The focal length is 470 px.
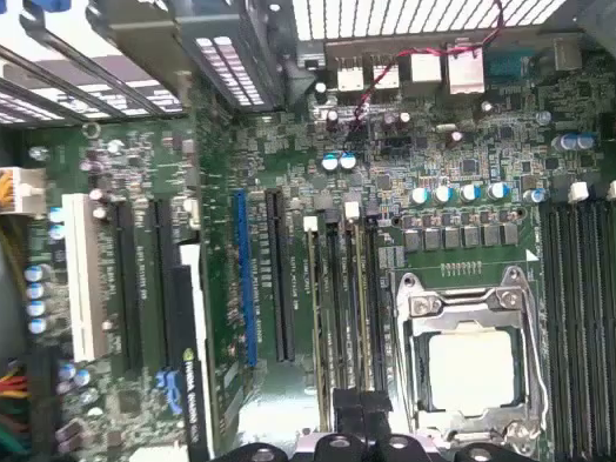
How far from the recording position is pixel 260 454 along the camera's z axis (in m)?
0.11

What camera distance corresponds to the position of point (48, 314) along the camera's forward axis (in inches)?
10.02

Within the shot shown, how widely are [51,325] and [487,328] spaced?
23.2 cm

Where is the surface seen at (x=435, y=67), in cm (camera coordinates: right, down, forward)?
(6.1, -7.8, 21.7)

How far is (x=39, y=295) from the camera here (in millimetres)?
249

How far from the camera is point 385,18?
193mm

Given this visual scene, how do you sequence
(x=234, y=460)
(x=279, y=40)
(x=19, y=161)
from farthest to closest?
(x=19, y=161), (x=279, y=40), (x=234, y=460)

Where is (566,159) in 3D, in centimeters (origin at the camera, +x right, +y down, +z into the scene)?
(13.9, -3.9, 24.1)

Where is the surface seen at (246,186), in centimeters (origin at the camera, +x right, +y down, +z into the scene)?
(-3.3, -2.4, 25.2)

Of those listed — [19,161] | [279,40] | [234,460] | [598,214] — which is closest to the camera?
[234,460]

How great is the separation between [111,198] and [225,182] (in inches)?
3.03

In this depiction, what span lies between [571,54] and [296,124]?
0.14m

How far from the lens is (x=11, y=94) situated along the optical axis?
20.4 cm

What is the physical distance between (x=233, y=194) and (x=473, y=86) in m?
0.13

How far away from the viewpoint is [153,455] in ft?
0.81

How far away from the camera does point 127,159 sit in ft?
0.83

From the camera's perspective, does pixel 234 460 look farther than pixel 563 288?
No

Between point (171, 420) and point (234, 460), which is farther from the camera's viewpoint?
point (171, 420)

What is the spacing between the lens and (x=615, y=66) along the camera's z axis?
0.789 ft

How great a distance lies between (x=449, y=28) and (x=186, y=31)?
0.394 ft

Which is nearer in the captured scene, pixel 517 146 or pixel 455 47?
pixel 455 47

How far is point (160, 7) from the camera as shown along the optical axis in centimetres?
14.2

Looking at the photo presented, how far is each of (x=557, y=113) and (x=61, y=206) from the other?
0.27m
